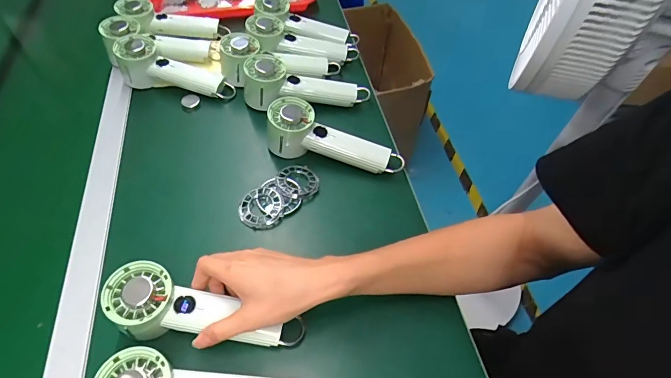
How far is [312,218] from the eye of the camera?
50.8 centimetres

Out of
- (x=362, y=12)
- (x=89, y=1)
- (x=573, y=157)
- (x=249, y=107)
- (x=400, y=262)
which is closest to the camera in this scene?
(x=573, y=157)

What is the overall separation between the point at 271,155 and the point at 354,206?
14.2 cm

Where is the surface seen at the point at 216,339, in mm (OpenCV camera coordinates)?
(-114, 142, 362)

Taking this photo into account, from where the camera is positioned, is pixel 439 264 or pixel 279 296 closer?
pixel 279 296

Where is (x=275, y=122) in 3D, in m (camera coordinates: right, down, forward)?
(-0.081, -0.090, 0.515)

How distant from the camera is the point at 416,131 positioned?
153.2 cm

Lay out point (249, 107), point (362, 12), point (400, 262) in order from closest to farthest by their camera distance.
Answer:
point (400, 262) → point (249, 107) → point (362, 12)

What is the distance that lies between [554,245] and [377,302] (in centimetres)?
18.3

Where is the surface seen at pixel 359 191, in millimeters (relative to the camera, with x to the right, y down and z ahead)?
(33, 4, 529)

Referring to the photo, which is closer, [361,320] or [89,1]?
[361,320]

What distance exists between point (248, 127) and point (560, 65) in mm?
417

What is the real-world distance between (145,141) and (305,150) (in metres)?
0.240

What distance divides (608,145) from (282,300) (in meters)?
0.294

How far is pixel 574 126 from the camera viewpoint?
2.127 ft

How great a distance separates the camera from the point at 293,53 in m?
0.640

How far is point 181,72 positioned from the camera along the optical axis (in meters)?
0.598

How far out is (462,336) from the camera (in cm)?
41.0

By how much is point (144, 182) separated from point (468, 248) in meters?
0.421

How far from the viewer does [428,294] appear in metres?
0.422

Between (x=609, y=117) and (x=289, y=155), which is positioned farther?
(x=609, y=117)

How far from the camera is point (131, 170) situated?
0.517 meters

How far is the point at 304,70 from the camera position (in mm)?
617
